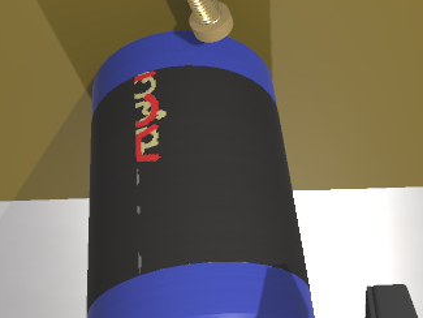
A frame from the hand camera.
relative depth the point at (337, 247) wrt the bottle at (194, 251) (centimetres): 18.3
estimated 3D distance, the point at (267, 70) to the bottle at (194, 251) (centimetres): 8.2
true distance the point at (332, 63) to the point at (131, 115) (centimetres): 7.5
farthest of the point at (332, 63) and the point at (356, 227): point at (356, 227)
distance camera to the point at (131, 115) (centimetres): 19.5
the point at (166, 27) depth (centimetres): 20.8
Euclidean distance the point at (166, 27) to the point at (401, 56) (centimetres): 8.3
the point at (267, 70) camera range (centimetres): 22.4
